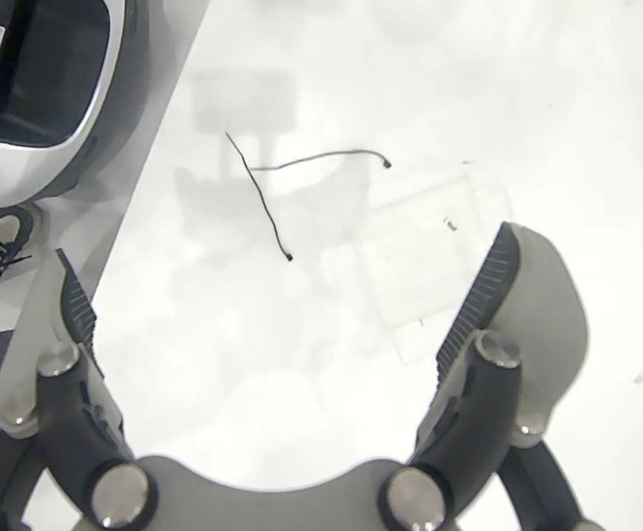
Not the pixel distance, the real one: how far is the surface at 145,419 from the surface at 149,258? About 13.7 centimetres.
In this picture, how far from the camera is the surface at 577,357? About 8.8 centimetres.
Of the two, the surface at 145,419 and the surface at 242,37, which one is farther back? The surface at 145,419.
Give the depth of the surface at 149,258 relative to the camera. About 27.7 centimetres.
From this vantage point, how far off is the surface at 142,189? About 26.2 centimetres.
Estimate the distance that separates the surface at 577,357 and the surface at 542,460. About 2.1 centimetres.
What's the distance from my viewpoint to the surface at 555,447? About 36.1 centimetres.
